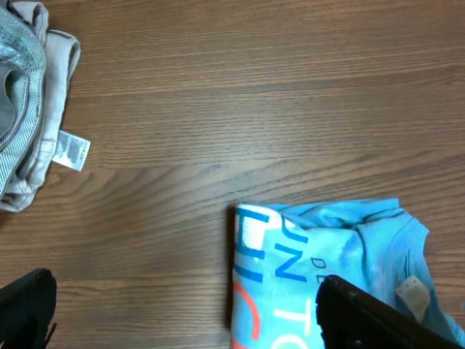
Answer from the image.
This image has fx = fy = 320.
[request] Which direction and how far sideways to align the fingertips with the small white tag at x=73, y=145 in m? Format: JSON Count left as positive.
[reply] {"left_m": 0.134}
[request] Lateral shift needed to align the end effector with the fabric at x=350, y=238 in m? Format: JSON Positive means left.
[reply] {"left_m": -0.160}
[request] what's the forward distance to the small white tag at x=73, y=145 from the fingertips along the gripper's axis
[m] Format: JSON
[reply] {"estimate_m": 0.269}
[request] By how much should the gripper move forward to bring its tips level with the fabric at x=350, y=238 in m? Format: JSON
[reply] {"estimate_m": 0.181}
